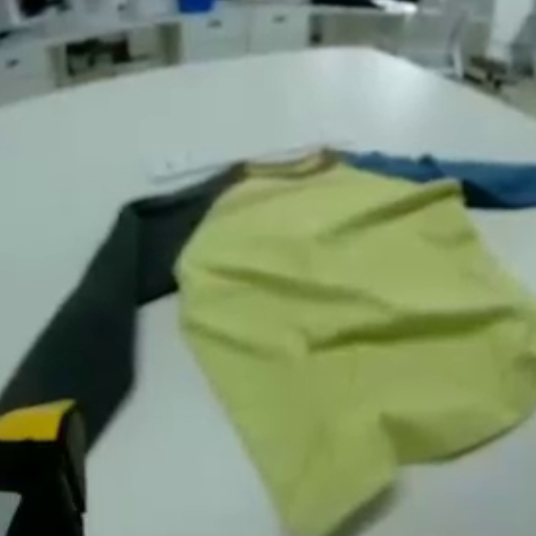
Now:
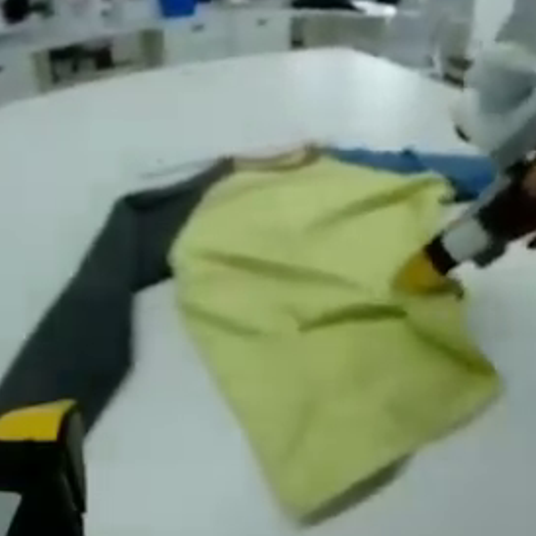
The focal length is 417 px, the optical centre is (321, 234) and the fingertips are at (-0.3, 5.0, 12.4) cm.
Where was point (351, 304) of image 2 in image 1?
[363, 320]
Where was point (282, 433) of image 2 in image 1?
[289, 457]
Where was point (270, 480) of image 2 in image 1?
[276, 502]
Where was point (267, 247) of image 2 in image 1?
[277, 259]
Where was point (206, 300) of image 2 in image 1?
[212, 316]
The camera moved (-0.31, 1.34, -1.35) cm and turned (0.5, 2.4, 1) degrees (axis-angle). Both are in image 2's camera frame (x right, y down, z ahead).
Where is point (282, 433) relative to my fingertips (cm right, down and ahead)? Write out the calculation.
In image 1: (289, 457)
Lens distortion: too large to triangulate
Depth ≈ 23.2 cm
Right of the camera ≈ -2.4 cm
Down from the camera ≈ 12.1 cm
From the fingertips = (right, down, depth) - fingertips = (-2.4, 12.1, 23.2) - (-0.3, 5.0, 12.4) = (-2.1, 7.1, 10.8) cm
Between the fingers? no
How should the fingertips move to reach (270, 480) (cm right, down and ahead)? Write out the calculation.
In image 1: (276, 502)
Lens distortion: too large to triangulate
Depth ≈ 20.7 cm
Right of the camera ≈ -2.9 cm
Down from the camera ≈ 14.1 cm
From the fingertips = (right, down, depth) - fingertips = (-2.9, 14.1, 20.7) - (-0.3, 5.0, 12.4) = (-2.6, 9.1, 8.3) cm
Between the fingers? no
